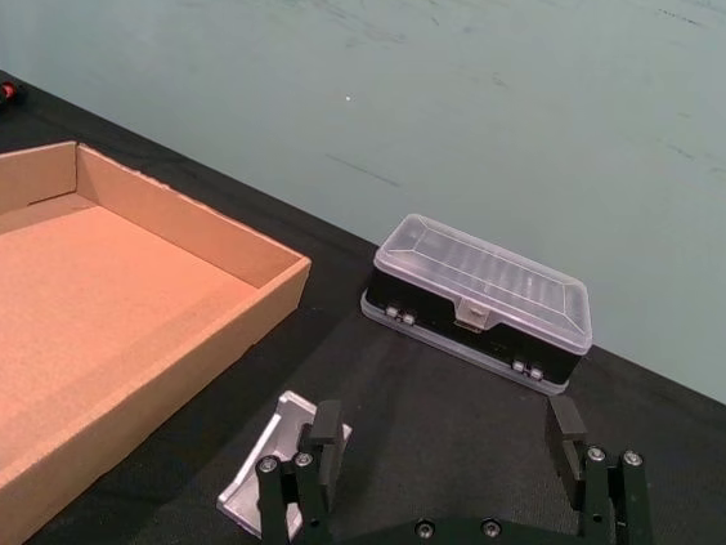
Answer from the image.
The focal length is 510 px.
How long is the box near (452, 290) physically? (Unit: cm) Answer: 15.0 cm
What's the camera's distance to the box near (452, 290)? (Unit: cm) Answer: 33.7 cm
